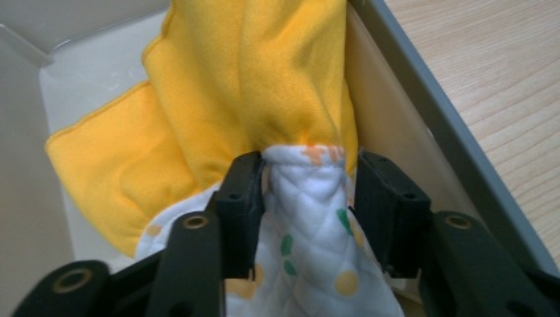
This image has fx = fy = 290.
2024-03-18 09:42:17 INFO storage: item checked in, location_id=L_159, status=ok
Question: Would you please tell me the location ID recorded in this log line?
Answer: L_159

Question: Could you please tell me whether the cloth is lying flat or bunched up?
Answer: Bunched up

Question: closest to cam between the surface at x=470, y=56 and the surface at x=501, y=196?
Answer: the surface at x=501, y=196

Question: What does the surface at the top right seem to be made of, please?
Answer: Wood or wood-effect laminate

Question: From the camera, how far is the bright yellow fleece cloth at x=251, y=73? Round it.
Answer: 8 centimeters

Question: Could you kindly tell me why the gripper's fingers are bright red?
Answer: The gripper's fingers aren't red; they are black.

